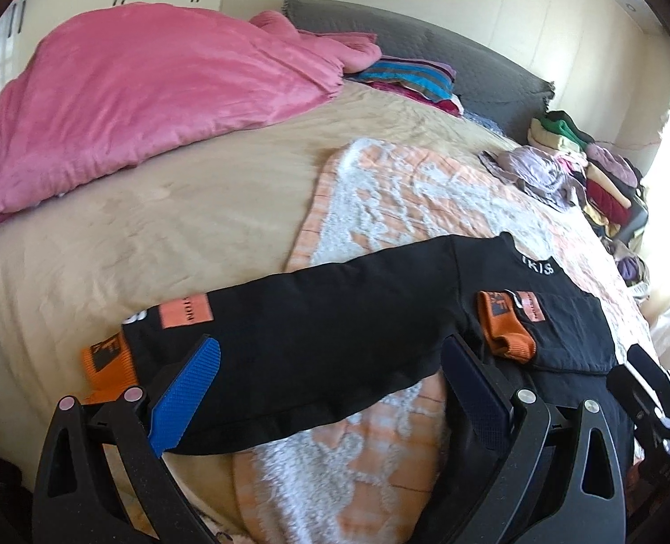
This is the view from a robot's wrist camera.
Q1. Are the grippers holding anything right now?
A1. No, the visible gripper jaws are open with nothing clamped between them.

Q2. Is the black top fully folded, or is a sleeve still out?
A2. One sleeve still stretched out

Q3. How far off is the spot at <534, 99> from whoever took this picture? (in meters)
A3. 1.315

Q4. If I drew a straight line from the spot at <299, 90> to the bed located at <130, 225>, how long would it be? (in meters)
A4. 0.559

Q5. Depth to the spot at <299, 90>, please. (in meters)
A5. 0.592

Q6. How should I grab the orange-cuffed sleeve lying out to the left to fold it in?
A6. Pinch near the cuff, lift gently, fold across the body

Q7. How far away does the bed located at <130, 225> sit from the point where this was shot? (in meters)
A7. 0.251

